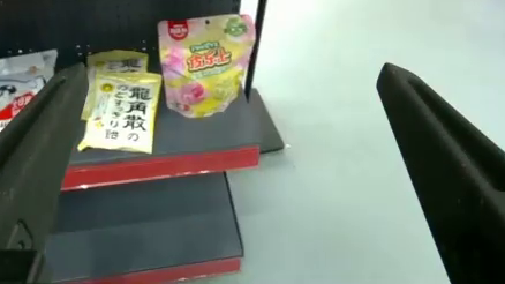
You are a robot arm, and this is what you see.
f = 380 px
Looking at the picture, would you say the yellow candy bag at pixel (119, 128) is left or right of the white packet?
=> Right.
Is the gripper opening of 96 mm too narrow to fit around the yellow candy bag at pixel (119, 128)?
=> Yes.
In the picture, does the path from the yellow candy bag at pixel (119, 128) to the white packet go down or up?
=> Up.
